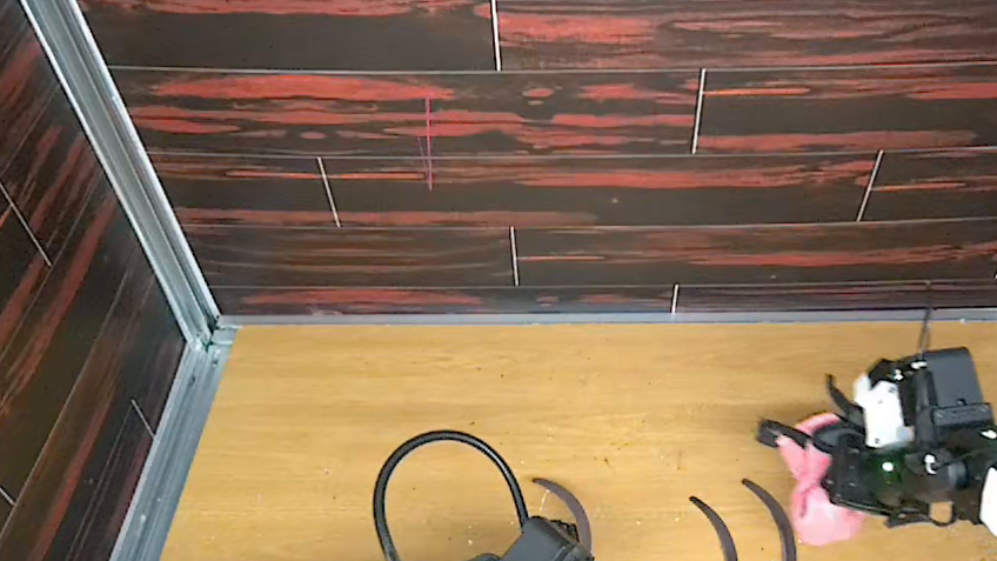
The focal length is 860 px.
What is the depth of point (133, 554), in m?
1.039
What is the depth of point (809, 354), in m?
1.189
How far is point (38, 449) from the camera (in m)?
0.905
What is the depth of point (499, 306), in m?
1.250
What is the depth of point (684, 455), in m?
1.080
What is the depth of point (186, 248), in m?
1.162
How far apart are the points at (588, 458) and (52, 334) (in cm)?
61.4
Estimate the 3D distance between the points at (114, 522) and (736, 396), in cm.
79.4
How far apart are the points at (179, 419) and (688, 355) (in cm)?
70.0
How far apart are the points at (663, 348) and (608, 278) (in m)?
0.125
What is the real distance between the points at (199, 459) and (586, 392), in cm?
50.0
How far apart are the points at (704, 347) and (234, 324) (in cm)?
67.7
